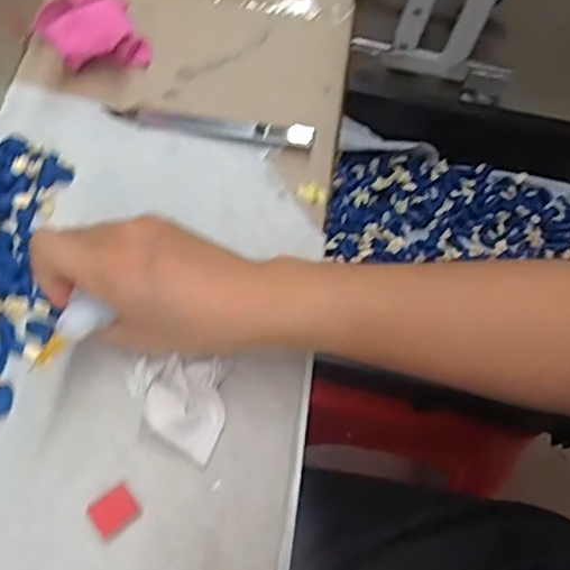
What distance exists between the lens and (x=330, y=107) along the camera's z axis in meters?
0.45

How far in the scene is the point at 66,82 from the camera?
16.93 inches

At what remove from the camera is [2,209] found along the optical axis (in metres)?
0.37

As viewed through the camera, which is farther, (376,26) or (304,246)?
(376,26)

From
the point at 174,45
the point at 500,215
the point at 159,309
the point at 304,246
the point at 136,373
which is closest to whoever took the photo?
the point at 159,309

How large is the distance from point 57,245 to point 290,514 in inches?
6.84

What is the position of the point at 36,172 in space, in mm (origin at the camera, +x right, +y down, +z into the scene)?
(-150, -68, 381)

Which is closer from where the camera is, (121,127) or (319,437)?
(121,127)

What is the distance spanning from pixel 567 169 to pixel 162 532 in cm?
59.3

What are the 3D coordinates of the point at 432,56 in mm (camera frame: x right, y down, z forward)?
(286, -452, 1381)

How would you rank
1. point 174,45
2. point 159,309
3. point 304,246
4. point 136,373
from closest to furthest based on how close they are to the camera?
point 159,309 → point 136,373 → point 304,246 → point 174,45

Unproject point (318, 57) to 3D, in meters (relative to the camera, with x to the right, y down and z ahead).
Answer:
(0.021, -0.159, 0.475)

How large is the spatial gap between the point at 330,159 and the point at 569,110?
4.570 feet

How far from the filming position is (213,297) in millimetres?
305

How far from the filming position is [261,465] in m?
0.33

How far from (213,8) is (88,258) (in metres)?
0.27

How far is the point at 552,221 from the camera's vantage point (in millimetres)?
727

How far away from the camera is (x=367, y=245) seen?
0.67 metres

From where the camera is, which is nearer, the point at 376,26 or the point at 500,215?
the point at 500,215

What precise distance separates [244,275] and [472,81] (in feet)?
4.03

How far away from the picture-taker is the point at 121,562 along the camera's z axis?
0.30 meters

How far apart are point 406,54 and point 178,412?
120.7 cm

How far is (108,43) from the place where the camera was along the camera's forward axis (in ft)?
1.37
